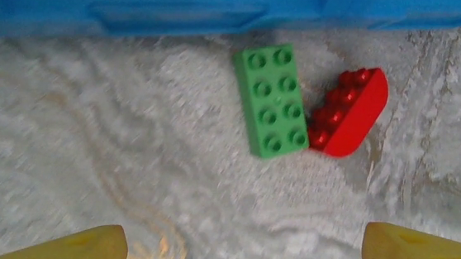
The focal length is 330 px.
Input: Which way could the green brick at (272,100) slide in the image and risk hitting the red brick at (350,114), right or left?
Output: Right
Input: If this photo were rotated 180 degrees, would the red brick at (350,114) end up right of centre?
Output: No
